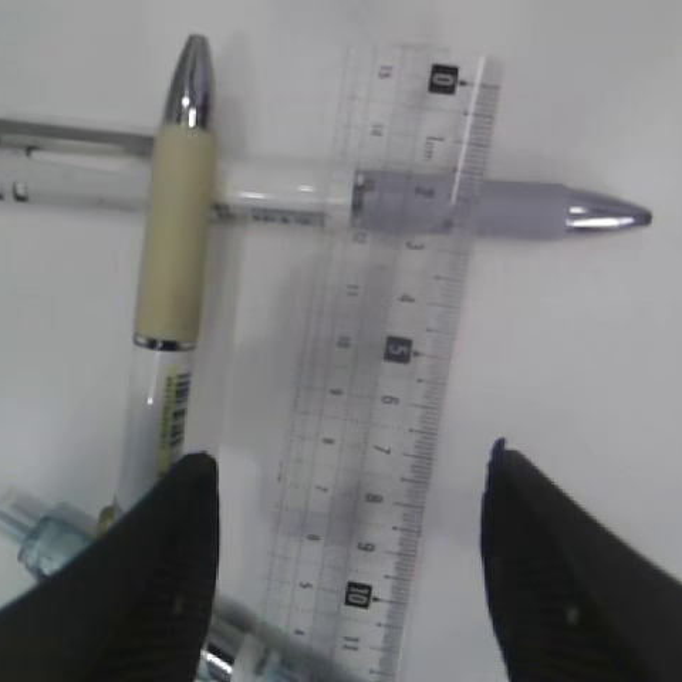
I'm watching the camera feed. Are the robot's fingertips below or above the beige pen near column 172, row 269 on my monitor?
In the camera image, the robot's fingertips are below the beige pen near column 172, row 269.
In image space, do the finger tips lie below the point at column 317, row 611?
No.
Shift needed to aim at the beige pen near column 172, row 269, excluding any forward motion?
3.2 centimeters left and 3.6 centimeters up, then it's aligned.
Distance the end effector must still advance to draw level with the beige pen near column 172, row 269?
I'd say 1.8 centimeters.
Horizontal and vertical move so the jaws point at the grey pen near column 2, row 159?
Move 6.8 centimeters left and 5.2 centimeters up.
